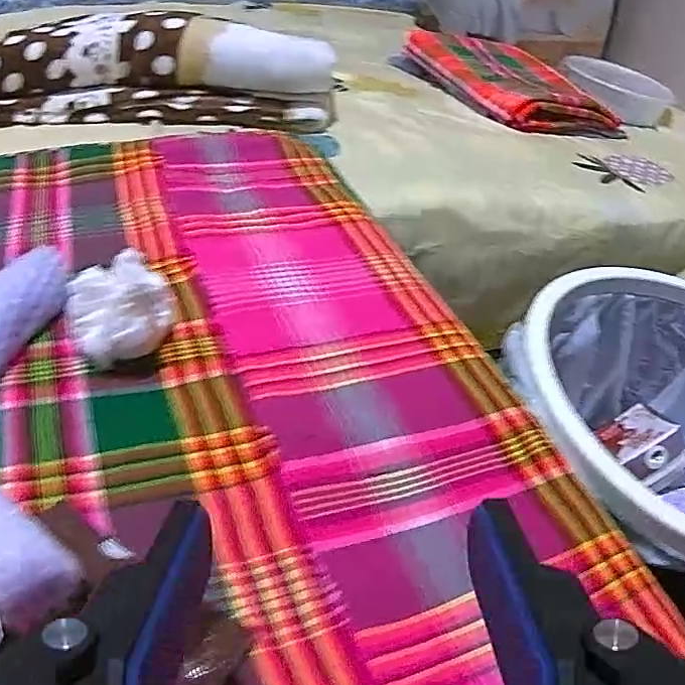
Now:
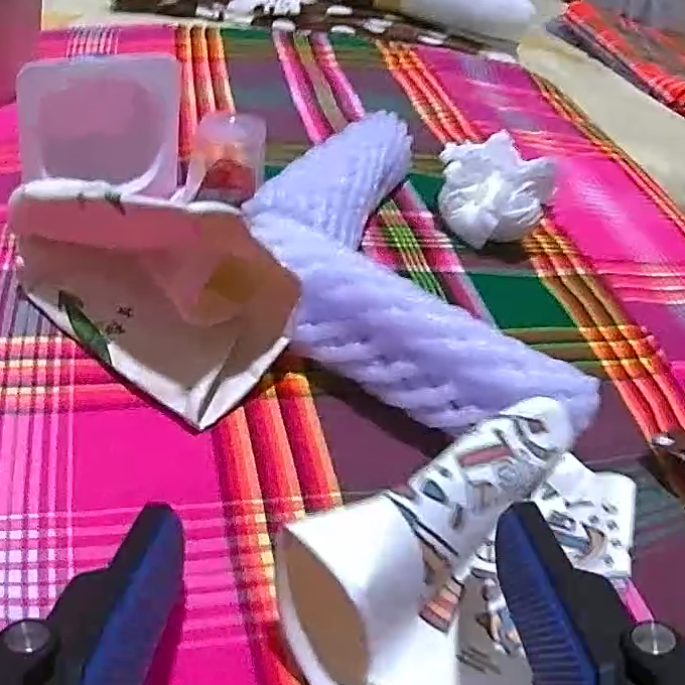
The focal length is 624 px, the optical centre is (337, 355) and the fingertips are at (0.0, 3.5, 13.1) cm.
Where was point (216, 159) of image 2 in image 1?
out of view
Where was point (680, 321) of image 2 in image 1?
[328, 409]
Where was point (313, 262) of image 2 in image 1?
out of view
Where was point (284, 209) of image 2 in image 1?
out of view
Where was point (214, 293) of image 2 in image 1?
out of view
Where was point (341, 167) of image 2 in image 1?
out of view
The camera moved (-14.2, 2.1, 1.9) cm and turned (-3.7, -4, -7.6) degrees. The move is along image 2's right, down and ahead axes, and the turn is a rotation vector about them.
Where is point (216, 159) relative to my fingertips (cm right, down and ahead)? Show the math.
Match in image 1: out of view, so can't triangulate
Depth by eye: about 21.0 cm
Right of the camera: about -4.3 cm
Down from the camera: about -6.9 cm
From the fingertips = (right, down, depth) - fingertips = (-4.3, -6.9, 21.0) - (0.0, 3.5, 13.1) = (-4.3, -10.4, 7.9) cm
Between the fingers? no
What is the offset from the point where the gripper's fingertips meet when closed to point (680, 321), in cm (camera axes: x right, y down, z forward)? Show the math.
Match in image 1: (328, 409)
Lens distortion: too large to triangulate
Depth by eye: about 25.0 cm
Right of the camera: about 15.4 cm
Down from the camera: about -1.5 cm
From the fingertips = (right, down, depth) - fingertips = (15.4, -1.5, 25.0) - (0.0, 3.5, 13.1) = (15.4, -5.0, 11.9) cm
Between the fingers? no
